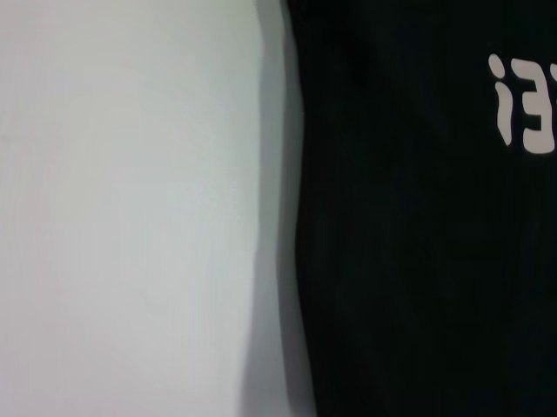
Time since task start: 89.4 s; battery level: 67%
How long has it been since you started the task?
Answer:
It has been 89.4 seconds since I started the task.
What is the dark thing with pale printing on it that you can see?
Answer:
Black fabric, likely a shirt
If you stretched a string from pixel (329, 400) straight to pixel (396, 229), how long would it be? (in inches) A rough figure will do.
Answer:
3 inches
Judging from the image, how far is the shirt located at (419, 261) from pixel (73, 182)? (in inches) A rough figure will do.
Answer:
6 inches
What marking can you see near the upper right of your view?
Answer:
There are pale, rounded printed characters, partly cut off by the edge of the view.
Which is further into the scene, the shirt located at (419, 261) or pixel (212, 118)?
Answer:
The shirt located at (419, 261)
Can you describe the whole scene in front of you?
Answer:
A piece of black fabric, probably a shirt, fills the right side of the view, with part of a pale print showing near the top right. The left side is a plain, whitish surface, with a soft grey shadow along the fabric's edge.
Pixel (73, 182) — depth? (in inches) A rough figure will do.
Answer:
6 inches
